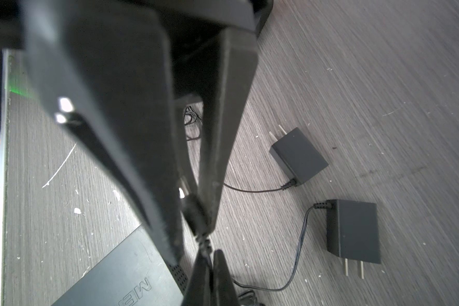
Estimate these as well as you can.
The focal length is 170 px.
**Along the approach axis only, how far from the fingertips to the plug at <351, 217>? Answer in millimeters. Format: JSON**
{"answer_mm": 59}

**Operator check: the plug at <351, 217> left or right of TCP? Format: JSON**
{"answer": "right"}

